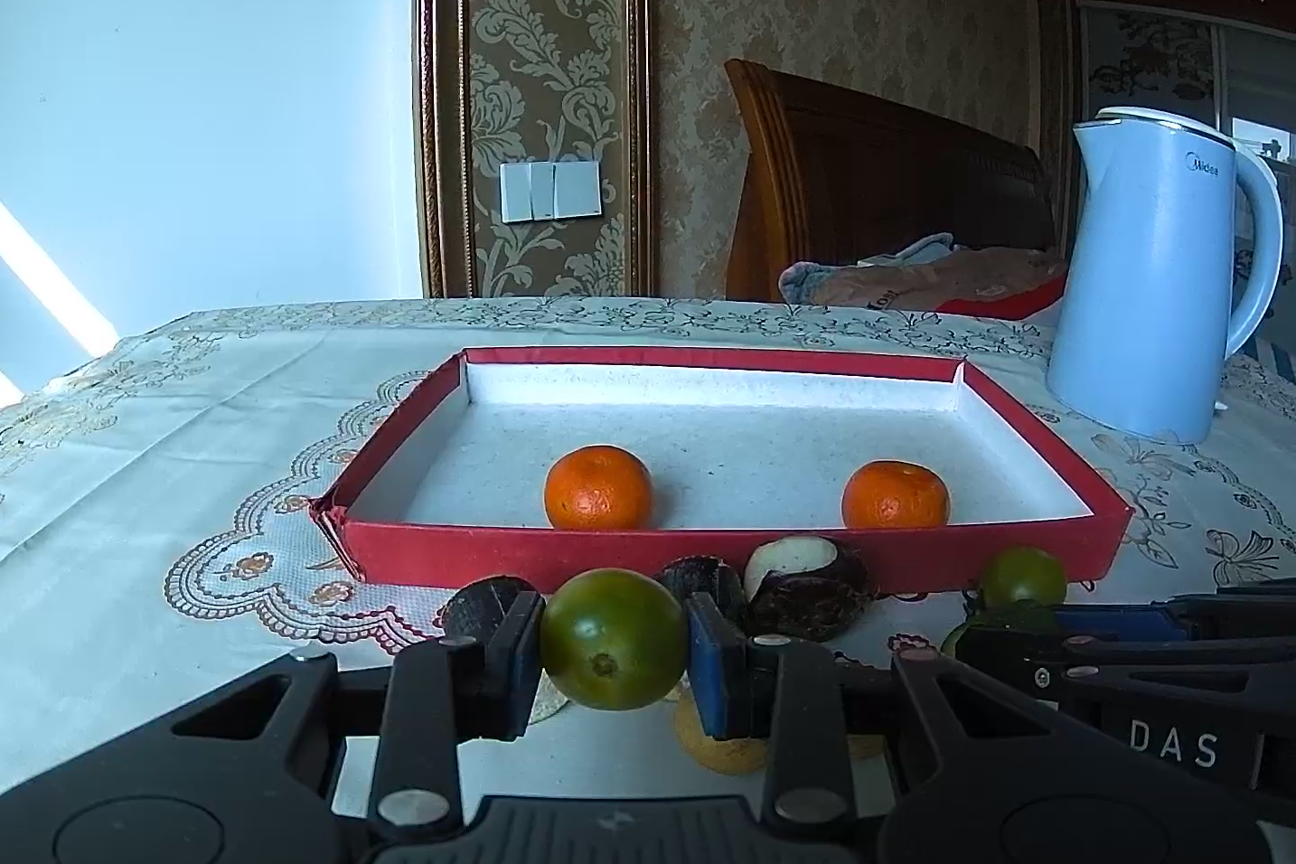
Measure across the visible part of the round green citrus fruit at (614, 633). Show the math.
Physical size ~ 3.0 cm
Edge pixels: (614, 568), (614, 709)
Size in pixels = 709 - 568 = 141 px
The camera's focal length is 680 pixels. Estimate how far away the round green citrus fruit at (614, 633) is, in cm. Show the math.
Depth = focal length * physical size / size in pixels = 680 * 3.0 / 141 = 14.5 cm
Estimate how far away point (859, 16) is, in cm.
136.0
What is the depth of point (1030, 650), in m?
0.141
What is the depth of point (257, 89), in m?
0.731
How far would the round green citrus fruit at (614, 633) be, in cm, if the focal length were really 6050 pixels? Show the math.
Depth = focal length * physical size / size in pixels = 6050 * 3.0 / 141 = 128.7 cm
